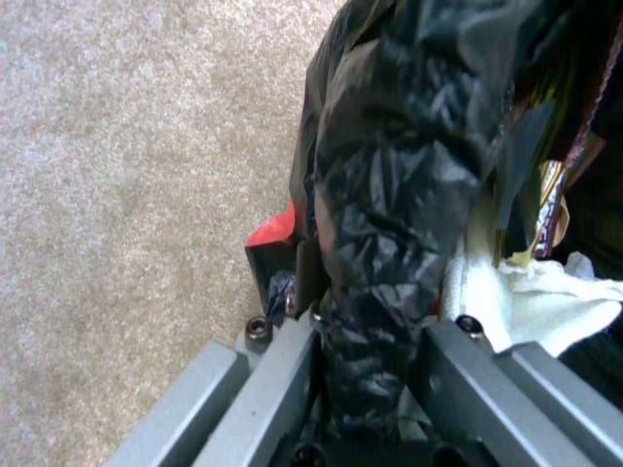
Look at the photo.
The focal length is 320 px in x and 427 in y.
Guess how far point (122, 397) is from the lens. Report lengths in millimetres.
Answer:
271 millimetres
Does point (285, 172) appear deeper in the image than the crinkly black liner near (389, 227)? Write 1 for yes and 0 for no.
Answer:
1
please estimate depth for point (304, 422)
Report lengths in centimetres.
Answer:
8.4 centimetres
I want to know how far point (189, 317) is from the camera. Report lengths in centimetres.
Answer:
29.8 centimetres
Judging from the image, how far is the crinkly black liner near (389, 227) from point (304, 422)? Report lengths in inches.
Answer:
1.8 inches
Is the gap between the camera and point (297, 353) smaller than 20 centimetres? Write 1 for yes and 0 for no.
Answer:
1
